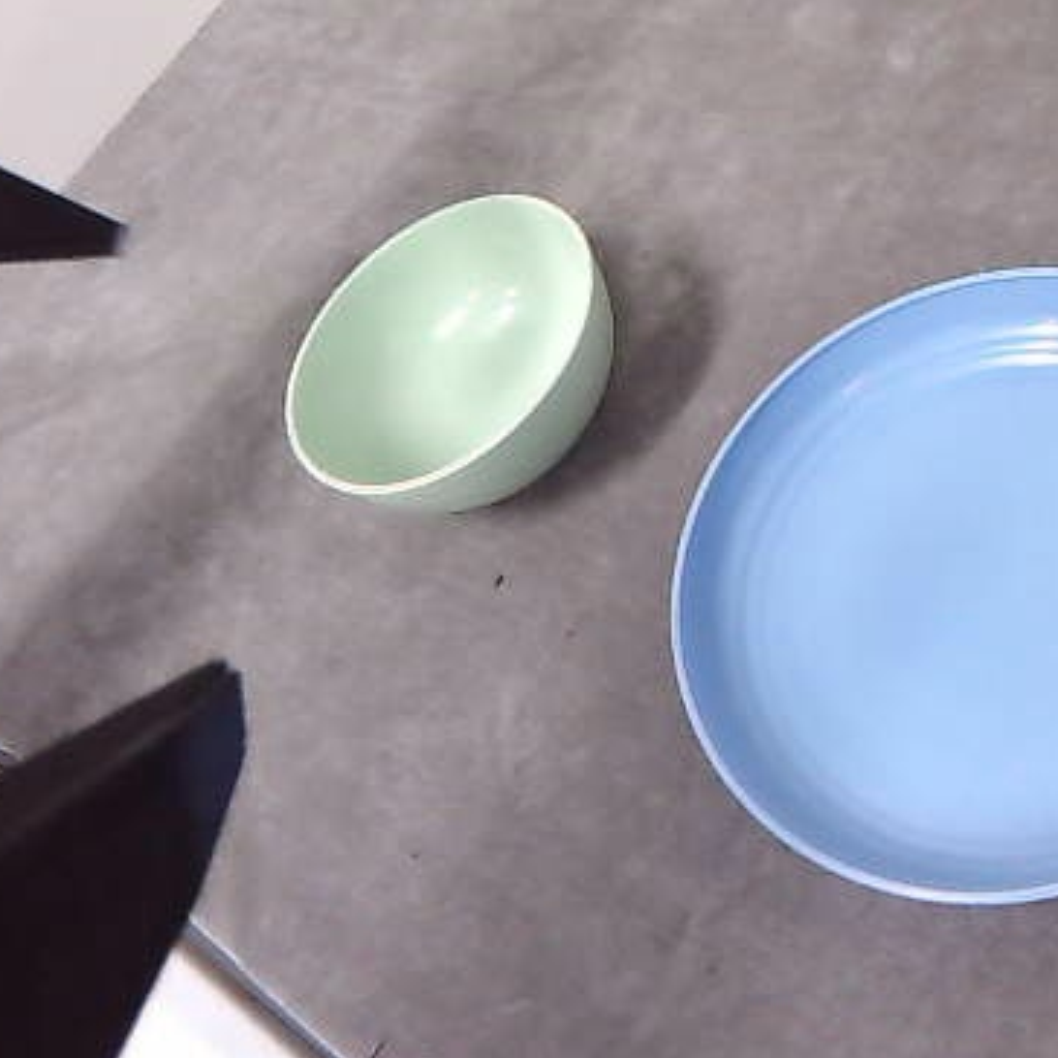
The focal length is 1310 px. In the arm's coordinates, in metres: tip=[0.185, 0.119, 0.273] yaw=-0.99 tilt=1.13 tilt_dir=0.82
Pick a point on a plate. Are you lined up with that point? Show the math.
Plate: at (1015, 579)
Where the gripper would land, going straight down: right of the image
Gap right in the image ≈ -0.023 m
Gap up in the image ≈ 0.154 m
Image right, in the arm's axes = (cos(yaw), sin(yaw)) = (cos(-0.99), sin(-0.99)) = (0.549, -0.836)
Image up, in the arm's axes = (-sin(yaw), cos(yaw)) = (0.836, 0.549)
Move = gap right × image right + gap up × image up = -0.023 × (0.549, -0.836) + 0.154 × (0.836, 0.549) = (0.116, 0.104) m
Target = tip + move = (0.185, 0.119) + (0.116, 0.104) = (0.301, 0.223) m
Distance to move = √(0.116² + 0.104²) = 0.156 m
Lined up (within 0.02 m)? 0.156 ≥ 0.02, so no
